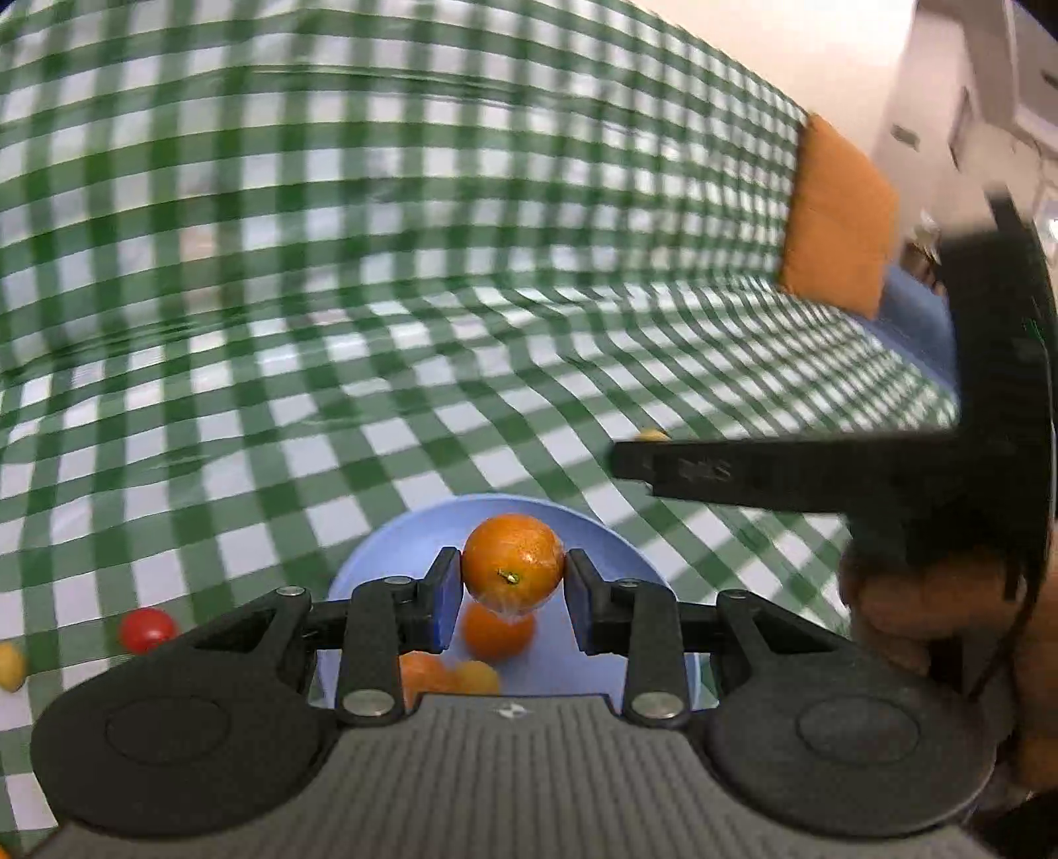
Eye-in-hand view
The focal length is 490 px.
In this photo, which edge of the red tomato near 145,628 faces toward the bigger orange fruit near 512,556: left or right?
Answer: right
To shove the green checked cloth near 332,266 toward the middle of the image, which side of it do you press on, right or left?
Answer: left
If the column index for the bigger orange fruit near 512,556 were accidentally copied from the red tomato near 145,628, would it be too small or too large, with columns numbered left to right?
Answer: too small
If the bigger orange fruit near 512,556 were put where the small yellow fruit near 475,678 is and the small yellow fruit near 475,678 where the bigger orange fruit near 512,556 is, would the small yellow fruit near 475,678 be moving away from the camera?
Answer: no
